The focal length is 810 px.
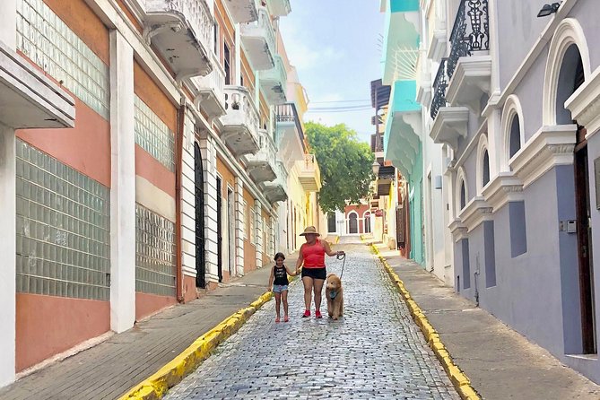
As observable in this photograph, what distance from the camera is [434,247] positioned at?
67.4 ft

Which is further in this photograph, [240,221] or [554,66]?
[240,221]

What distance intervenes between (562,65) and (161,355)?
5.30m

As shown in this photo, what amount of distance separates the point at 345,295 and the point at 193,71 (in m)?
5.59

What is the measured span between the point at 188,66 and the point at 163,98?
0.74 metres

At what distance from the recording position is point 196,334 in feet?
35.0

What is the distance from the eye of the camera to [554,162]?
8.05 m

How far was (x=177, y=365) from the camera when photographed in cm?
827

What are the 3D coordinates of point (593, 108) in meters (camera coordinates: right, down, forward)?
(2.38, -0.74, 6.57)

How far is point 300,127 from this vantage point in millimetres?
35625

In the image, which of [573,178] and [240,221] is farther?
[240,221]

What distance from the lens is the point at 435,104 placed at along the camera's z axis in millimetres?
15555

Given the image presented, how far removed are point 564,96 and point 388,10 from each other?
1569 cm

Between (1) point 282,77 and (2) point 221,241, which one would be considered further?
(1) point 282,77

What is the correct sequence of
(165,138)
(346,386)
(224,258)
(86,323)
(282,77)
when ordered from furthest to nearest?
(282,77)
(224,258)
(165,138)
(86,323)
(346,386)

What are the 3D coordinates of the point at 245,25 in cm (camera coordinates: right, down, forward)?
(-154, -490, 2272)

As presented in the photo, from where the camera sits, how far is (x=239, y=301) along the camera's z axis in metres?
15.0

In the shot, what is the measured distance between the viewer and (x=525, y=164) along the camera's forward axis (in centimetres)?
900

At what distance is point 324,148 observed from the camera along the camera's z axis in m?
52.3

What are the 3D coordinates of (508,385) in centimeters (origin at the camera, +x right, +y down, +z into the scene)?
(186, 166, 723)

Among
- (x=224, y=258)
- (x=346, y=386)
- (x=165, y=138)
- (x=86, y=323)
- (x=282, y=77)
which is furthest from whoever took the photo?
(x=282, y=77)

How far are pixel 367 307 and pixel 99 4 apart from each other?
285 inches

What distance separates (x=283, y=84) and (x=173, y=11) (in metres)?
18.2
